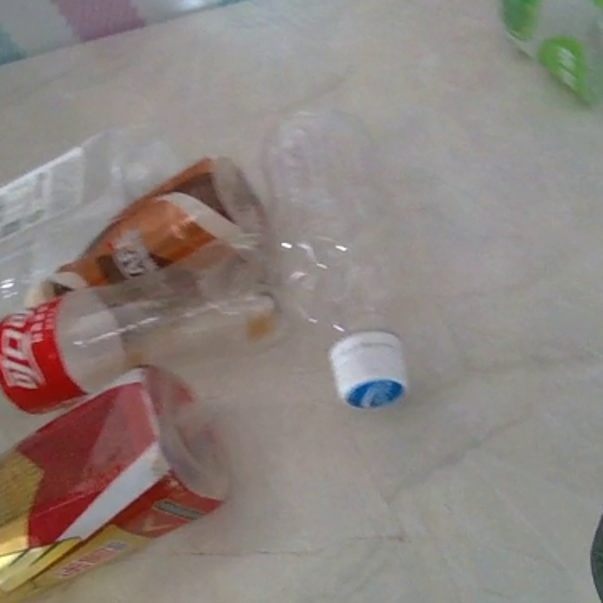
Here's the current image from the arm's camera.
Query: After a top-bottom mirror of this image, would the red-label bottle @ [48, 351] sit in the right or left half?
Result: left
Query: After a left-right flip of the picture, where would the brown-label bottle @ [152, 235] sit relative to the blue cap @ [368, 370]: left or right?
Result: right
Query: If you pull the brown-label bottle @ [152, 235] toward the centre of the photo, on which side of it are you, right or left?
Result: right
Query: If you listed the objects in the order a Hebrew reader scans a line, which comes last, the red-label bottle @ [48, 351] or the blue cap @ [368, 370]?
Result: the red-label bottle
